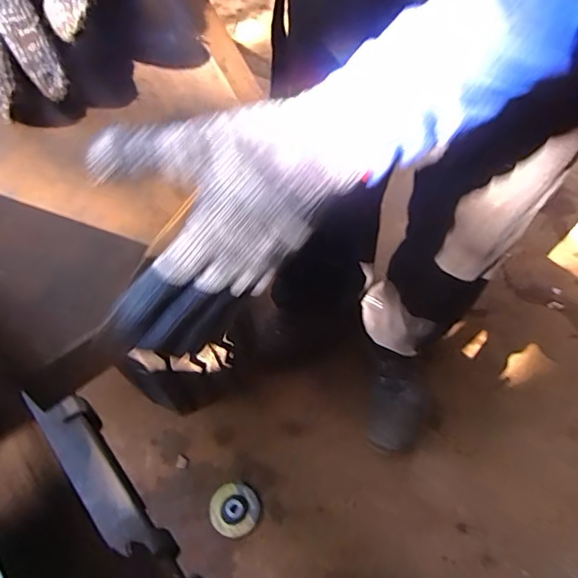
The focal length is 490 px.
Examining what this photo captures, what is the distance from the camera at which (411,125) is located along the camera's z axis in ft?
0.880

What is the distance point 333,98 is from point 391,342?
23.13 inches

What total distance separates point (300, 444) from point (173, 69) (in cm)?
74.8

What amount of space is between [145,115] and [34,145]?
0.222ft

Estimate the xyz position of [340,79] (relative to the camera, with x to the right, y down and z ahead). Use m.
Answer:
(0.030, -0.121, 0.284)

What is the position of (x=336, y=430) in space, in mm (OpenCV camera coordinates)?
(90, 266, 923)

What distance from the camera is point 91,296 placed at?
29.1 centimetres

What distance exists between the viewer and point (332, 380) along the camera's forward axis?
968 mm

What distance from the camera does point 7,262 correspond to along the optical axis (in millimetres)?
275

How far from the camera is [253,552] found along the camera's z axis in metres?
0.815

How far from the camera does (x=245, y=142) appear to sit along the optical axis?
27.6cm

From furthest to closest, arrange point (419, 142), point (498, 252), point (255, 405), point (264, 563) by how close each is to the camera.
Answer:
point (255, 405) > point (264, 563) > point (498, 252) > point (419, 142)

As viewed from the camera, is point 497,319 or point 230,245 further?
point 497,319

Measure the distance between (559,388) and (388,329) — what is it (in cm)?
40.1

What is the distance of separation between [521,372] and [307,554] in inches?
21.07

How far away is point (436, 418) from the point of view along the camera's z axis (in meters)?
0.936

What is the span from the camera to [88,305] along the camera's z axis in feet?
0.952

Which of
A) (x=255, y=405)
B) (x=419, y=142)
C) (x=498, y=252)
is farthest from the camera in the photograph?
(x=255, y=405)

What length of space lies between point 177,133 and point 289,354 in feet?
2.491

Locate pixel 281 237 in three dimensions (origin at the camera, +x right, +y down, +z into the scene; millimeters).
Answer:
(-4, -31, 293)

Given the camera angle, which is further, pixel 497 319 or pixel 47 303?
pixel 497 319

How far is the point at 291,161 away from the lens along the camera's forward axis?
28.1 cm

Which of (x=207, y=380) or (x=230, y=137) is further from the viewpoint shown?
(x=207, y=380)
